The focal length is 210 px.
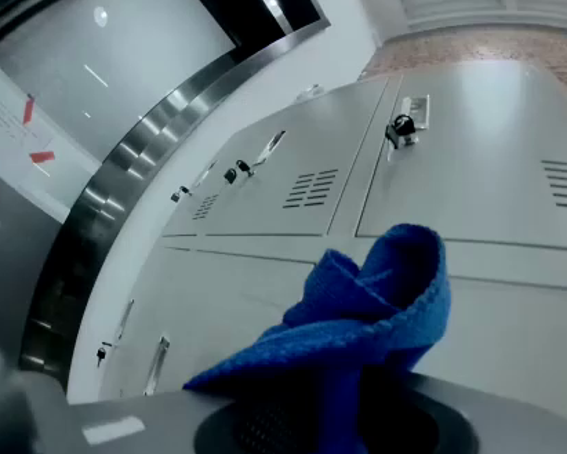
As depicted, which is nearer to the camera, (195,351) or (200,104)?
(195,351)

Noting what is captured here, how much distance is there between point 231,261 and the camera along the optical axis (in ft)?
0.938

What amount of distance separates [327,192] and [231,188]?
0.858 feet

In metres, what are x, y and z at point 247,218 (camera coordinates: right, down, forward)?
(-0.054, -0.013, 0.326)

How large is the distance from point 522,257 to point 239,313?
0.860ft

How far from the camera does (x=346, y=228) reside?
196mm

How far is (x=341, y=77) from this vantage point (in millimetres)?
1534

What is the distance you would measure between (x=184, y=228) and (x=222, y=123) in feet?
1.784

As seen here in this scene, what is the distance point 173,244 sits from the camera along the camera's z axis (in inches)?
19.21

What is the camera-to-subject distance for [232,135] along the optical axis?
0.815m

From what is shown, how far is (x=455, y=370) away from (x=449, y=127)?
264 mm

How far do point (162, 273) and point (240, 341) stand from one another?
0.326 metres

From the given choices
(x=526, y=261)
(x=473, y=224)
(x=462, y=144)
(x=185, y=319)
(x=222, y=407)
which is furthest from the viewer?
(x=185, y=319)

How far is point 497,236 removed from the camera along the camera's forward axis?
0.101 meters

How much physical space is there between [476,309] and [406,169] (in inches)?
6.27

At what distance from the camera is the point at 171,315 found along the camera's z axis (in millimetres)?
315

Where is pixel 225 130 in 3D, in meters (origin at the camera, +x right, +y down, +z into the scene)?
(-0.243, -0.388, 0.846)

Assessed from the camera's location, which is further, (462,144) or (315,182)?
(315,182)

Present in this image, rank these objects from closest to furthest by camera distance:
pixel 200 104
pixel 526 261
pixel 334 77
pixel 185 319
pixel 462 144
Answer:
pixel 526 261
pixel 462 144
pixel 185 319
pixel 200 104
pixel 334 77

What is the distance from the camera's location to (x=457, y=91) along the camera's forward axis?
230 mm

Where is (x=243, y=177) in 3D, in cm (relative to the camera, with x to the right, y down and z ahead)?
(-8.4, -10.2, 44.4)

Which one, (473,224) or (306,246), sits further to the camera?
(306,246)

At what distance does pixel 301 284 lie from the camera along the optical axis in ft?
0.620
